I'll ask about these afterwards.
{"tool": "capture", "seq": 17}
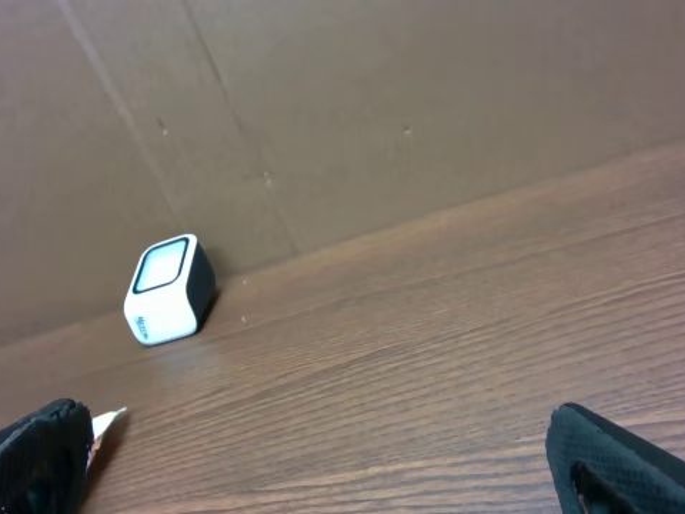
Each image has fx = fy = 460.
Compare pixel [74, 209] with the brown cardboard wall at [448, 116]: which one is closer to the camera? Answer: The brown cardboard wall at [448, 116].
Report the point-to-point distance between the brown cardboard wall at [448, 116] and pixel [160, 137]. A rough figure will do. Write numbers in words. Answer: Thirty-seven centimetres.
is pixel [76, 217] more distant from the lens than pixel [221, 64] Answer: Yes.
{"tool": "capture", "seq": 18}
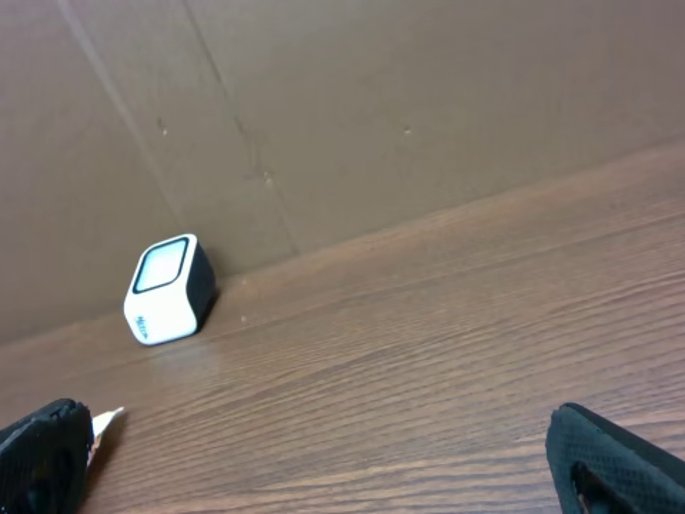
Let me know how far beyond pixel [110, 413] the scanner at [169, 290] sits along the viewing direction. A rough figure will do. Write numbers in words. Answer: Eleven centimetres.
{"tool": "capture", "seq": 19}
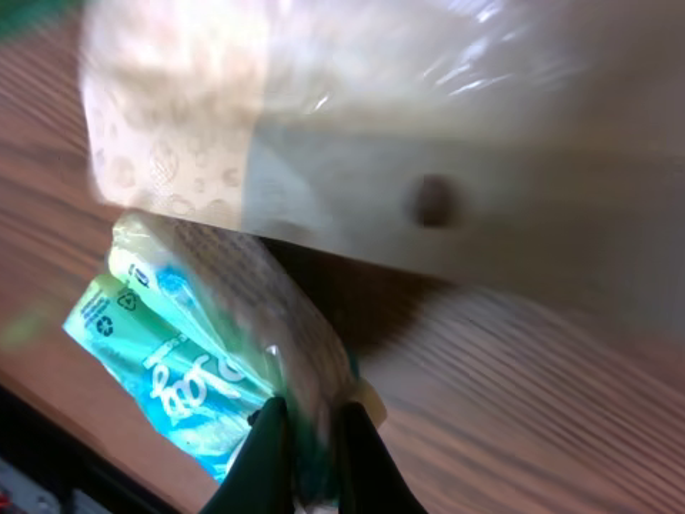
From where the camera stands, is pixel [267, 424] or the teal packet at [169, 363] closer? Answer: Pixel [267, 424].
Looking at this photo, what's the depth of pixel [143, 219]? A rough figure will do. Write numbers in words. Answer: Eleven centimetres.
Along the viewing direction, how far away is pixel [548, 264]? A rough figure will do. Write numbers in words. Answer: Nine centimetres.
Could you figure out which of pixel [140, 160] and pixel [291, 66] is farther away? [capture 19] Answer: Pixel [140, 160].
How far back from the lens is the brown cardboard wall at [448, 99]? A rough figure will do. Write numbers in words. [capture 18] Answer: Fifty-five centimetres.
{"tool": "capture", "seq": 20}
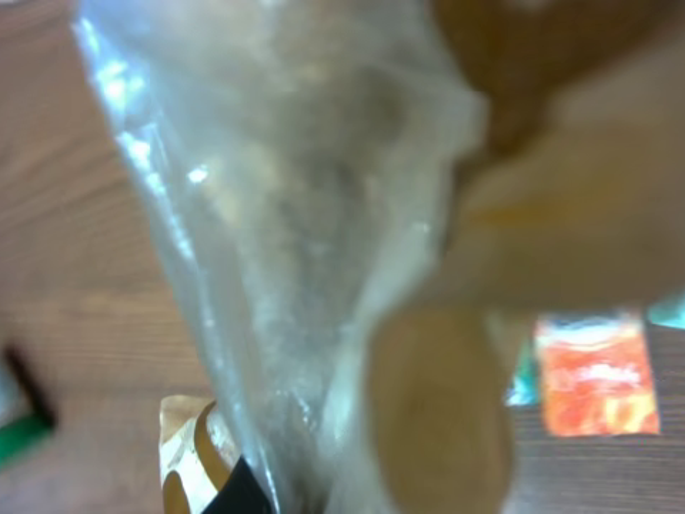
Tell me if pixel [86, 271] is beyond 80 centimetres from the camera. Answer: No.
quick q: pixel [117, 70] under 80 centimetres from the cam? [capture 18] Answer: Yes.
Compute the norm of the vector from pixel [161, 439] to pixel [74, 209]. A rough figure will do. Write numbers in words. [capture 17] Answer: Forty-two centimetres.
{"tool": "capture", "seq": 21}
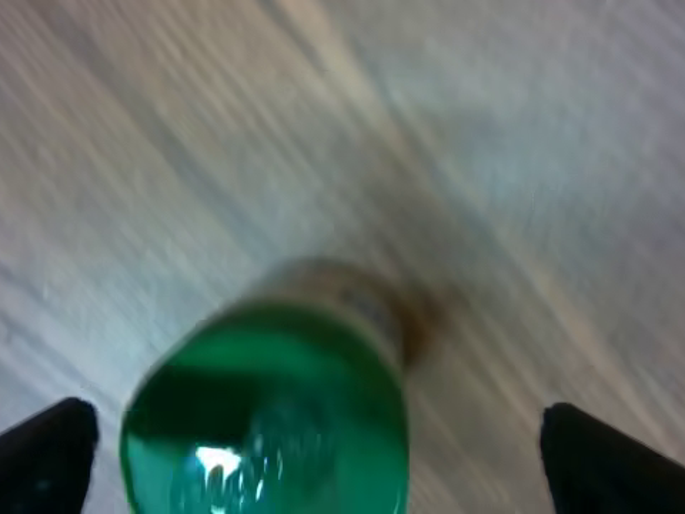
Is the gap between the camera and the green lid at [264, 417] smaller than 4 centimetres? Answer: No.
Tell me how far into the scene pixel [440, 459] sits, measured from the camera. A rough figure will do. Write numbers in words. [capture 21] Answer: Eighteen centimetres.
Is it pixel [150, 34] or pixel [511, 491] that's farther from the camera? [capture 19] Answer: Pixel [511, 491].
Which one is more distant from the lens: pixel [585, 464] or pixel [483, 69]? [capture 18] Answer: Pixel [483, 69].
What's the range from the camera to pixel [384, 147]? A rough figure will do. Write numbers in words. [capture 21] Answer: Seventeen centimetres.
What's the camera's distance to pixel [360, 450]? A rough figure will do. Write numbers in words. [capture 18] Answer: Thirty-two centimetres.
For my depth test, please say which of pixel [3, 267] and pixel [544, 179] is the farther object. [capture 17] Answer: Pixel [3, 267].
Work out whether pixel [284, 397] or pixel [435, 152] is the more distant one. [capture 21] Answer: Pixel [435, 152].
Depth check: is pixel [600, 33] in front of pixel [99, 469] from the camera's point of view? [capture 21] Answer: Yes.
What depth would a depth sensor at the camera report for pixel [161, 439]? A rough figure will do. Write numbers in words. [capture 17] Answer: Forty-one centimetres.
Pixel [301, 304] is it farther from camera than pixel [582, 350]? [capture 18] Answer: Yes.
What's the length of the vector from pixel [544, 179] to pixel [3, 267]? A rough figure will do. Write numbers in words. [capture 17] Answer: Eighty-three centimetres.
